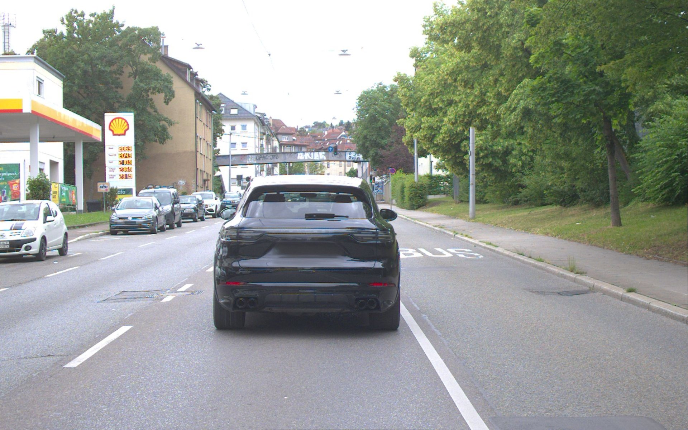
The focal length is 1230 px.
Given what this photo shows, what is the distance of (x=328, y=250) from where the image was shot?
11948 millimetres

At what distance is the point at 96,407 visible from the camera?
28.1 ft

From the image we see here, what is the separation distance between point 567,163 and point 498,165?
9410mm

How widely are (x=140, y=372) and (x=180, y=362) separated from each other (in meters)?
0.73

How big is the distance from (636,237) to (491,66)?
20.0 metres

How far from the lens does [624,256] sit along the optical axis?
955 inches

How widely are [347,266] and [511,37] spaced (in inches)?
1230

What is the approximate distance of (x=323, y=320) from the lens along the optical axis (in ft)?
40.6

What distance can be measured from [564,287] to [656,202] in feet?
60.6

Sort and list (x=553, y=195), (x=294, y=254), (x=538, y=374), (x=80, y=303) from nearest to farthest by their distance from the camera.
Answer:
(x=538, y=374) → (x=294, y=254) → (x=80, y=303) → (x=553, y=195)

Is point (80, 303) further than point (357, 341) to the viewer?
Yes

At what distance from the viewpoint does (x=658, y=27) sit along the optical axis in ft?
80.1

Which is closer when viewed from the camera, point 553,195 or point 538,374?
point 538,374

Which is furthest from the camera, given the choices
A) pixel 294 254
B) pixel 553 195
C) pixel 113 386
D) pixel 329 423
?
pixel 553 195

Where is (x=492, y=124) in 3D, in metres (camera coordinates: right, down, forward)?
(5.74, -3.25, 46.76)

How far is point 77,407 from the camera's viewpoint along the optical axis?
854 cm

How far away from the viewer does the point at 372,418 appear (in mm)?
8262

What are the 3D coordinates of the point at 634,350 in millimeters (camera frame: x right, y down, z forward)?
(2811, 1334, 11773)

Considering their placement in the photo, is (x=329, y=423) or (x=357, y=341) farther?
(x=357, y=341)

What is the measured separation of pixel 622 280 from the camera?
18827 mm

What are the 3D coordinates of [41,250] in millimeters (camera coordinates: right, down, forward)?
(-7039, 919, 28769)

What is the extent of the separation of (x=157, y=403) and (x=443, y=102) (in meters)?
50.9

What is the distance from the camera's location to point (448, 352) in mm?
11489
